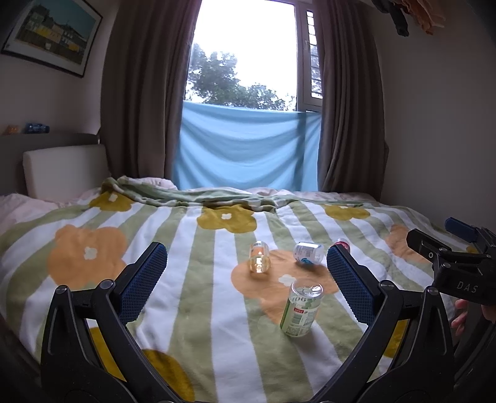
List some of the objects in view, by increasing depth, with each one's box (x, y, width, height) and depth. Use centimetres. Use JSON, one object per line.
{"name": "green white can", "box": [280, 279, 44, 58], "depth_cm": 26.5}
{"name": "clear bottle", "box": [249, 241, 21, 32], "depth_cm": 47.7}
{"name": "white can", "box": [293, 242, 32, 22], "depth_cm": 49.6}
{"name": "brown curtain", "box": [100, 0, 101, 179], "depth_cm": 92.0}
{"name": "brown curtain", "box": [313, 0, 74, 200], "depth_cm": 125.0}
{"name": "light blue cloth", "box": [173, 102, 148, 89], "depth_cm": 134.7}

